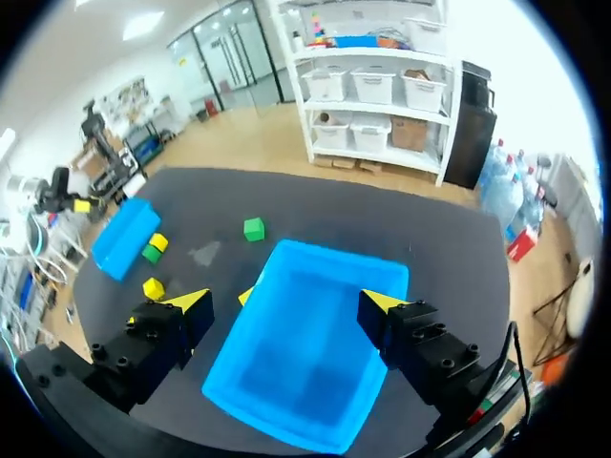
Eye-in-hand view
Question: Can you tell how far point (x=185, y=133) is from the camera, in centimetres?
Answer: 360.6 cm.

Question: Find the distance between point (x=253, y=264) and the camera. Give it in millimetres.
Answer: 338 mm.

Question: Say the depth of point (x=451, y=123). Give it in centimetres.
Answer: 87.9 cm.

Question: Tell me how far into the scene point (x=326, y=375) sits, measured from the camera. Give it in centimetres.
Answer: 19.8 cm.

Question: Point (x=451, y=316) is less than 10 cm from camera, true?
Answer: No.

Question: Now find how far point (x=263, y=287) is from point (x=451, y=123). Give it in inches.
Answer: 56.0 in.

